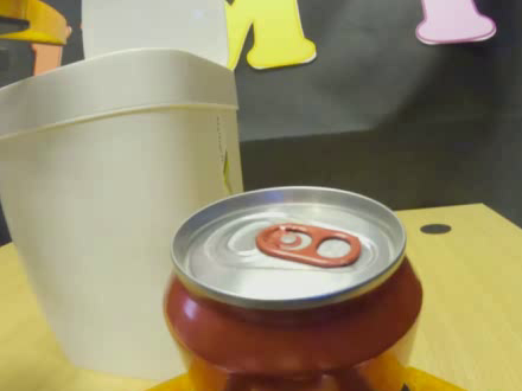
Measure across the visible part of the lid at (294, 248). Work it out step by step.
Actual size ≈ 5.6 cm
Opposite edges: (172, 248), (405, 248)
Size in pixels = 405 − 172 = 233 px
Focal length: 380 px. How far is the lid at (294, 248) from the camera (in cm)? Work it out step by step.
Distance = focal length × actual size ÷ size in pixels = 380 × 5.6 ÷ 233 = 9.1 cm
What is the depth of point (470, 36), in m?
0.610
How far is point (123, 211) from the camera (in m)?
0.243
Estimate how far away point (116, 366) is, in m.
0.288
